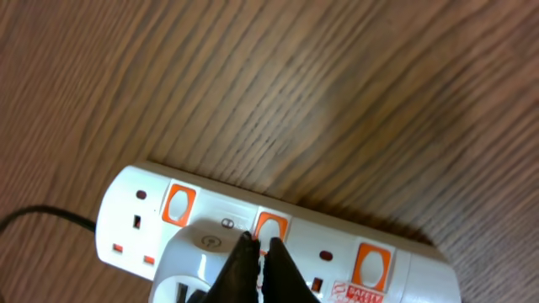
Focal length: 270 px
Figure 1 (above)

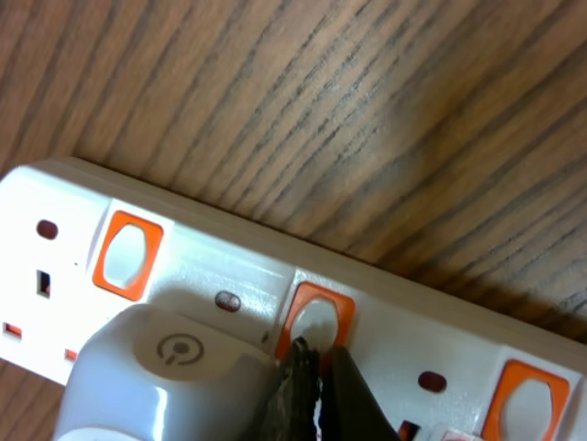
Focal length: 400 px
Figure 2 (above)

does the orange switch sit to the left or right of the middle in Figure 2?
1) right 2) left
2)
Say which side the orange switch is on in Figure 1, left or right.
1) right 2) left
1)
